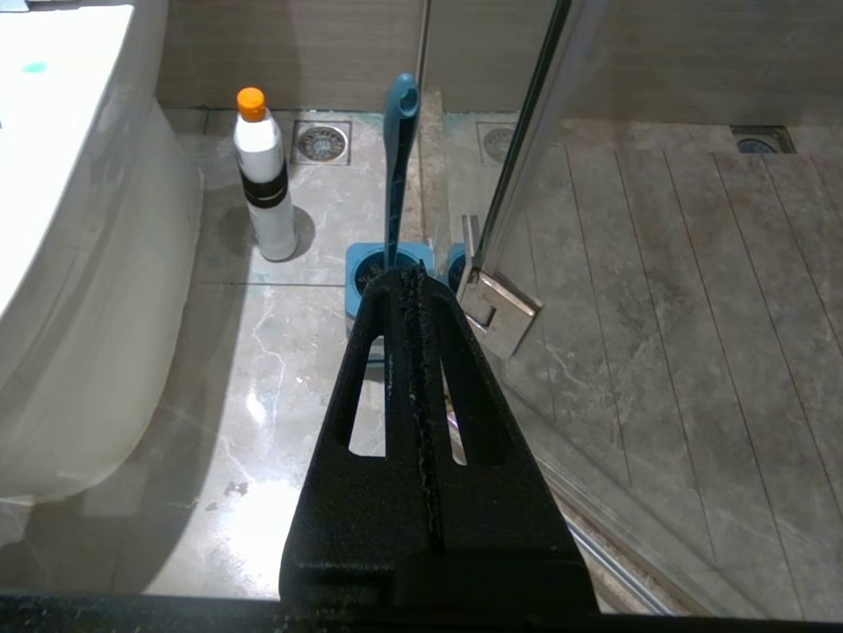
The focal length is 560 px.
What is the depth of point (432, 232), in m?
0.767
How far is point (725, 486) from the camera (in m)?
0.621
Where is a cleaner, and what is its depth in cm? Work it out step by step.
Position in the image: (261, 155)
Edges: (241, 177), (286, 170)
Size in the image = sqrt((286 - 241)^2 + (177 - 170)^2) = 46 px
Real size ≈ 5.4 cm
Depth = focal length * real size / size in the image = 560 * 5.4 / 46 = 65.7 cm
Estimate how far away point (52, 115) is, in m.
0.415
